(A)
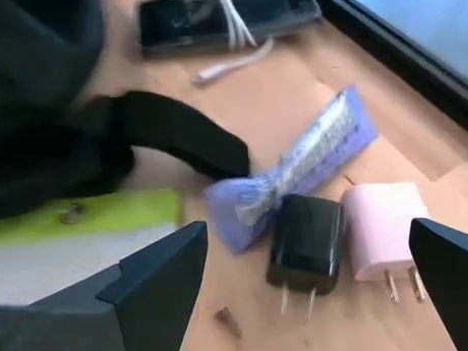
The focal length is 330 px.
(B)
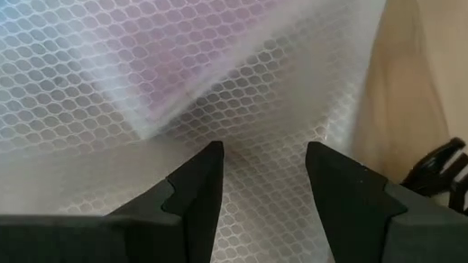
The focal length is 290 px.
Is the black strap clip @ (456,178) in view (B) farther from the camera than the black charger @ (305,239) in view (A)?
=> nope
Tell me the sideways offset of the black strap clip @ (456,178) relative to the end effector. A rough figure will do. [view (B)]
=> right by 68 millimetres
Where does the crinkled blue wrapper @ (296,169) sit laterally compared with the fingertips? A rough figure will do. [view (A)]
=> left by 3 millimetres
